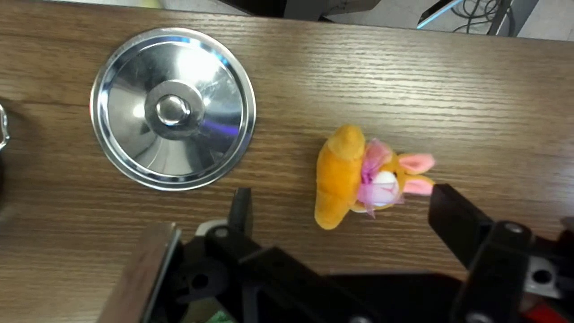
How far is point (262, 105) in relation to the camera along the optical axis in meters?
0.211

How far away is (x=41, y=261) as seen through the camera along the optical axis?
20.6cm

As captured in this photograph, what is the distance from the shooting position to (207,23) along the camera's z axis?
0.206 meters

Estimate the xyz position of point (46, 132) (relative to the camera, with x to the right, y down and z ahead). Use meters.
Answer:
(-0.146, -0.018, 0.200)

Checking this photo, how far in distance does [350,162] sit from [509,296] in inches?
4.07

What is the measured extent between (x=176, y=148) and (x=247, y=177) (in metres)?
0.048

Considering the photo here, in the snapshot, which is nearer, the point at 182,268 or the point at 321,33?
the point at 182,268

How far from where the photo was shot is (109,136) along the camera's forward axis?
0.662 feet

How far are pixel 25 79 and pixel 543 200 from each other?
0.348 metres

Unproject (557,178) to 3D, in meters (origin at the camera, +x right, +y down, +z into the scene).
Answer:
(0.192, 0.012, 0.233)

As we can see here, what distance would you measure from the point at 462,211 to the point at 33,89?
0.241 meters

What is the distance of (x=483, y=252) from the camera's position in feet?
0.326

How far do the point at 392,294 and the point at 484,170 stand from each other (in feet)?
0.584

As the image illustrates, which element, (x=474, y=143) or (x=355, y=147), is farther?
(x=474, y=143)

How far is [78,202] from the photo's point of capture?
0.204 metres

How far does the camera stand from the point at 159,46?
0.659ft

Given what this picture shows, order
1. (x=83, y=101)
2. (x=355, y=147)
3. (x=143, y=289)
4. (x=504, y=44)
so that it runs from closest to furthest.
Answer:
1. (x=143, y=289)
2. (x=355, y=147)
3. (x=83, y=101)
4. (x=504, y=44)

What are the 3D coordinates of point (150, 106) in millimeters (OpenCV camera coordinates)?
(-84, -34, 203)

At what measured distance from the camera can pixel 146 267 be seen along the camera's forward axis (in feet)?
0.311

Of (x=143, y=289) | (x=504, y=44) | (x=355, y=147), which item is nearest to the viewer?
(x=143, y=289)

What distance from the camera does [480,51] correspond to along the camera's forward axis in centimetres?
22.2

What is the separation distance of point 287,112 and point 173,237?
0.126m
